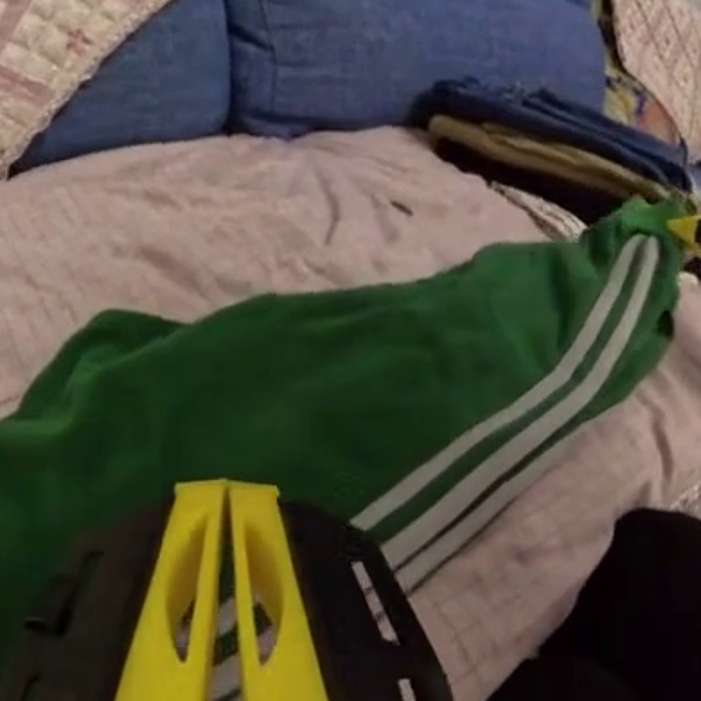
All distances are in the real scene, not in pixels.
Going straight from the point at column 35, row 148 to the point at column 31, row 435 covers 939 mm.
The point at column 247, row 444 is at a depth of 571 mm.
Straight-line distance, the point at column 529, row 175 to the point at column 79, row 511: 1460 mm.
